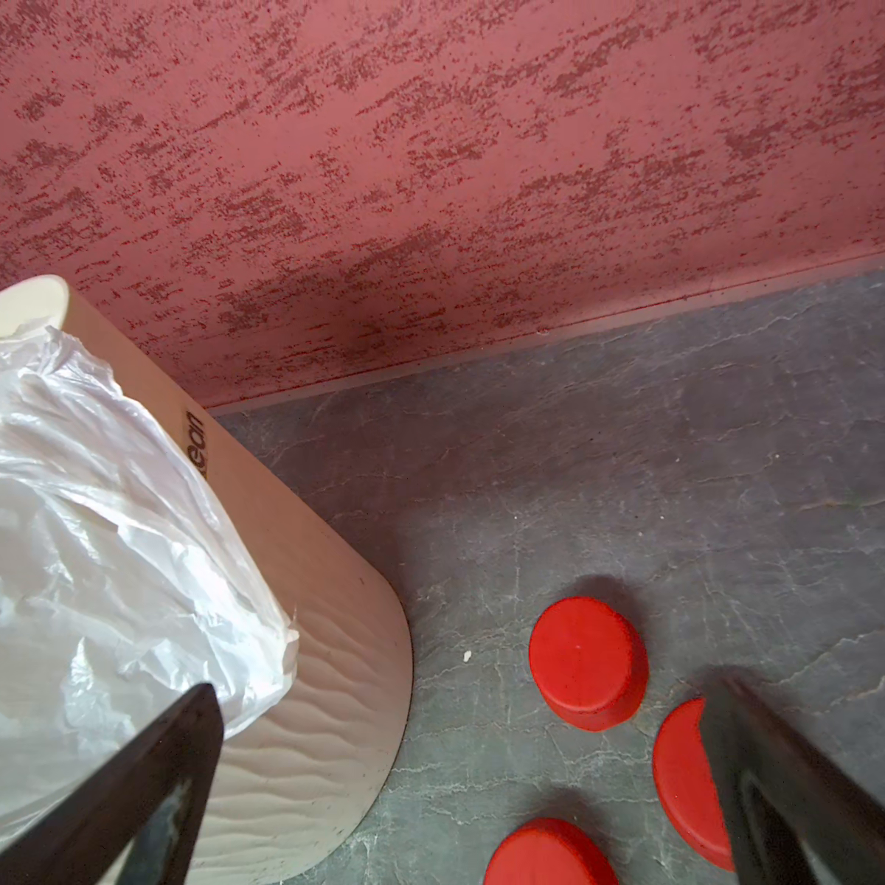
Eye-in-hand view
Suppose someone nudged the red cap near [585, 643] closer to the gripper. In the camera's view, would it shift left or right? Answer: left
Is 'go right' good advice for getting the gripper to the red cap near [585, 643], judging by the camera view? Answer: yes
